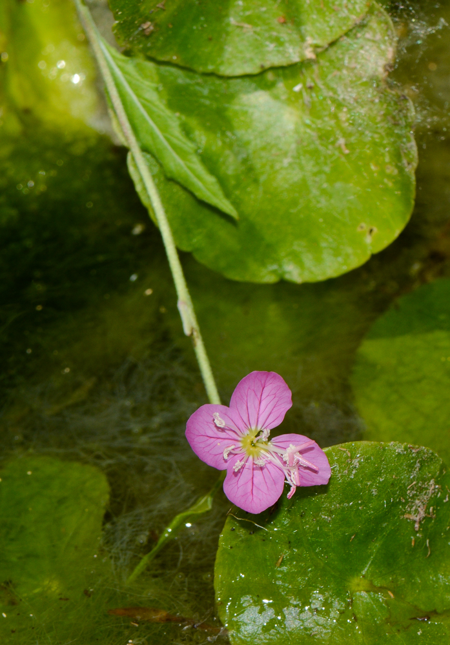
Input: How far does the green leaf seen at (161, 129) lie from the point of view of this shot? Measure in mm. Roughly is fine.
Output: About 129mm
Input: Between the large green leaf seen at (295, 161) and the surface at (136, 307), what's closest to the camera?
Output: The large green leaf seen at (295, 161)
Input: Depth to the brown debris seen at (162, 617), please. Measure in mm. Roughly is fine.
Output: About 126mm
Input: Where along the depth axis is the pink flower seen at (254, 445), counting from the camera? Measure in mm. Roughly is fine.
Output: About 115mm
